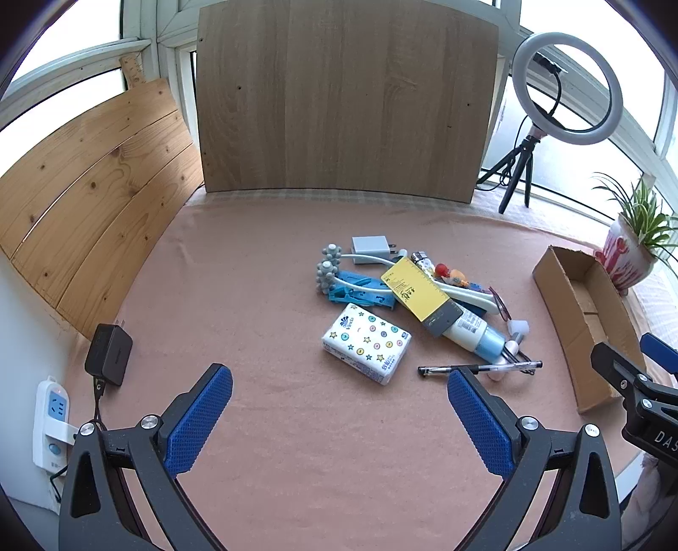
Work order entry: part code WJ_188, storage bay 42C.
Prompt: Which object has the greater depth, the star-printed tissue pack located at column 366, row 343 or the point at column 273, row 269? Answer in a sentence.
Response: Ranking the star-printed tissue pack located at column 366, row 343 and the point at column 273, row 269 by depth, the farther comes out as the point at column 273, row 269.

Prompt: Find the distance between the point at column 295, row 70 and the camera. Answer in a sentence.
Response: Relative to the camera, the point at column 295, row 70 sits at a depth of 31.9cm.

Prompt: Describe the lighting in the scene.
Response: Bright daylight from the windows

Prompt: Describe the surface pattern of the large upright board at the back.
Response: Wood grain

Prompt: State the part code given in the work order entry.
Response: WJ_188

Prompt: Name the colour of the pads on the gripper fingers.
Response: The pads on the gripper fingers are blue.

